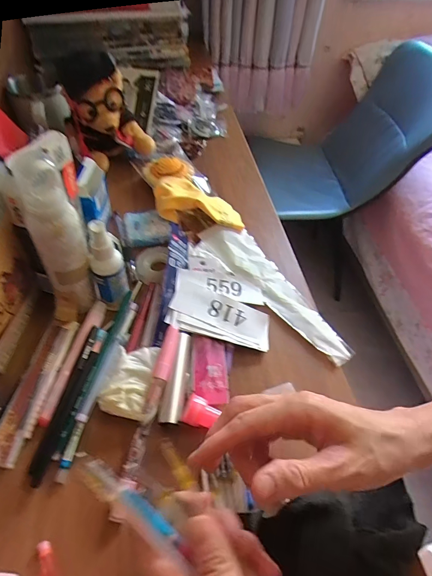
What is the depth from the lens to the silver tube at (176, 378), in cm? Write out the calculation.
Edges: (190, 336), (165, 423)
True span across the line of sight: about 9.0 cm
Span in pixels = sqrt((190 - 165)^2 + (423 - 336)^2) = 91 px
Focal length: about 360 px
Distance = focal length * true span / span in pixels = 360 * 9.0 / 91 = 35.6 cm
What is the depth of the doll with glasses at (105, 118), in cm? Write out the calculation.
Edges: (69, 54), (118, 154)
True span across the line of sight: about 17.2 cm
Span in pixels = sqrt((118 - 69)^2 + (154 - 54)^2) = 111 px
Distance = focal length * true span / span in pixels = 360 * 17.2 / 111 = 55.8 cm
